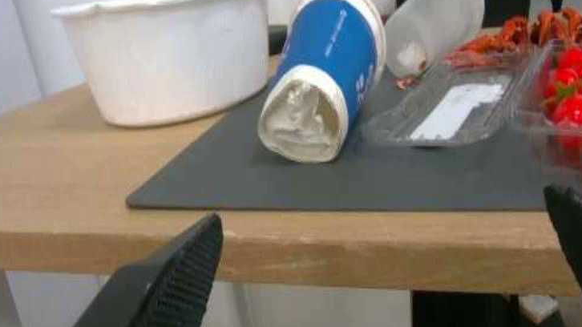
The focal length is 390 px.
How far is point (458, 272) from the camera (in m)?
0.194
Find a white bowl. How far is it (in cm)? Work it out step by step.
Position in the image: (165, 57)
Opposite edges: (83, 69), (267, 43)
Apparent size = √((267 - 83)² + (69 - 43)²) = 186 px
Real size ≈ 18.7 cm
Distance from the camera = focal length × real size / apparent size = 390 × 18.7 / 186 = 39.2 cm
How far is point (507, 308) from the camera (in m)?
1.206
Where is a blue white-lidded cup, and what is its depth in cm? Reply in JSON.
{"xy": [333, 55], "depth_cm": 27.9}
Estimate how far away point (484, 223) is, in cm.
20.2
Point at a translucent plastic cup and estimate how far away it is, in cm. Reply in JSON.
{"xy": [441, 17], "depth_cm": 46.4}
